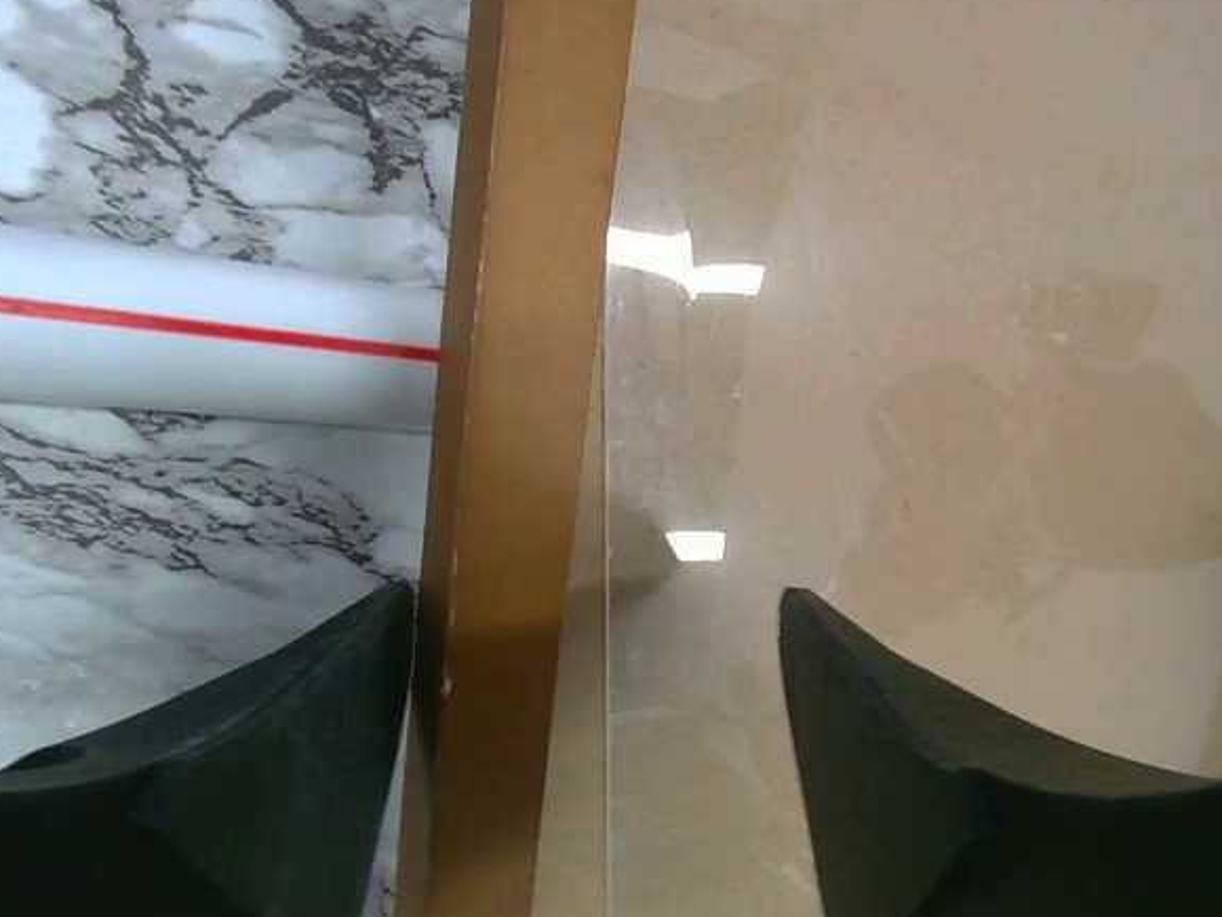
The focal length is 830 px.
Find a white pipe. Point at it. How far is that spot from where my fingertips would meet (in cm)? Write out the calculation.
Where the fingertips would meet: pixel (595, 606), depth ≈ 14.9 cm
White pipe: pixel (66, 321), depth ≈ 11.4 cm
Ahead = object depth - fingertip depth = 11.4 - 14.9 = -3.5 cm
Right of the fingertips ≈ -7.2 cm
Down from the fingertips ≈ -4.4 cm
Distance = sqrt(ahead^2 + right^2 + down^2) = sqrt((-3.5)^2 + (-7.2)^2 + (-4.4)^2) = 9.1 cm
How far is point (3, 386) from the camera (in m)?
0.118
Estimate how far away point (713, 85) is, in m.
0.153
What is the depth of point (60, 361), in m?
0.116
